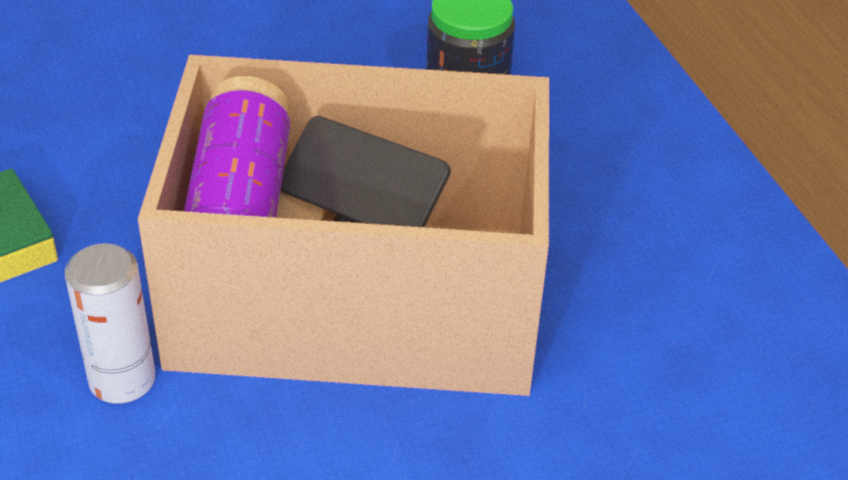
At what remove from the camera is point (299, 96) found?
116.9 centimetres

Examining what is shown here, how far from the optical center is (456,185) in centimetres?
122.7

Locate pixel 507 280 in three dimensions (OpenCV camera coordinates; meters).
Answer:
(0.062, 0.030, 1.035)

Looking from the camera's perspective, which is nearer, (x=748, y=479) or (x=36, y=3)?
(x=748, y=479)

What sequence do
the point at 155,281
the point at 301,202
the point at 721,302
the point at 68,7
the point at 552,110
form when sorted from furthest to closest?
the point at 68,7, the point at 552,110, the point at 721,302, the point at 301,202, the point at 155,281

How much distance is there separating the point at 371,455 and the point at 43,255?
1.152 ft

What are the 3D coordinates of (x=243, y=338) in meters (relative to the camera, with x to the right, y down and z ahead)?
(-0.143, 0.078, 1.101)

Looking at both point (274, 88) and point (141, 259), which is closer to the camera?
point (274, 88)

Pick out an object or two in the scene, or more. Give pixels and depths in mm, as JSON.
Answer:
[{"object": "can", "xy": [111, 322], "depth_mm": 1039}]

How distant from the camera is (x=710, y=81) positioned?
2.943 meters

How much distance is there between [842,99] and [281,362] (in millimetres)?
2086

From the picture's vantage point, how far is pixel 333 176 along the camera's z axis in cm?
111.1

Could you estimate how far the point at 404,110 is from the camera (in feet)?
3.844

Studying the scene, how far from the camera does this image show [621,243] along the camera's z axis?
1257mm

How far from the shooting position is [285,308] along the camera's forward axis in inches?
42.25

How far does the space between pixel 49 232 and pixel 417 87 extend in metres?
0.342

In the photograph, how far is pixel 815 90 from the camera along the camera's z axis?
2931 millimetres

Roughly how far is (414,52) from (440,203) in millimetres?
267
